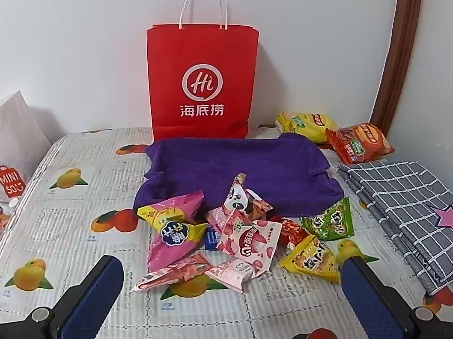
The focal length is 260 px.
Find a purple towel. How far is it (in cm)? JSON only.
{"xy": [285, 169], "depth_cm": 54.8}
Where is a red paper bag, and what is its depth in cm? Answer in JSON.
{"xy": [200, 68], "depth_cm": 49.7}
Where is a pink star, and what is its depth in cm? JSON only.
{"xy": [450, 219], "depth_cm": 40.3}
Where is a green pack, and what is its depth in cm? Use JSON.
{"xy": [333, 225], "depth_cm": 38.0}
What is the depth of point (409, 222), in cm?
39.3
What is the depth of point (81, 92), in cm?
57.5
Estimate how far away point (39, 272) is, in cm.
29.2
